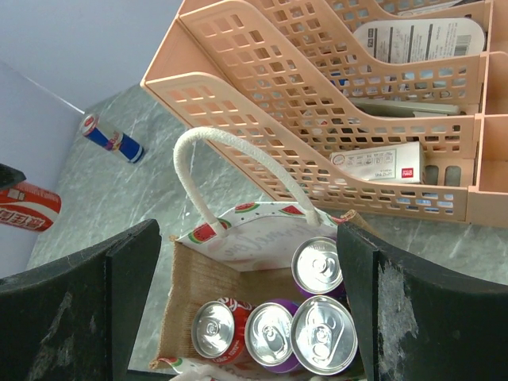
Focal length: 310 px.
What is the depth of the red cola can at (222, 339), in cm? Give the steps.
True size ~ 6.2 cm
Edges: (222, 298), (222, 363)
Apparent size = 363 - 298 = 65 px
Distance from the camera = focal length * true size / apparent size = 310 * 6.2 / 65 = 29.6 cm
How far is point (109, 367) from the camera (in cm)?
9.5
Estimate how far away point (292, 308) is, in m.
0.289
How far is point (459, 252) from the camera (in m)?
0.339
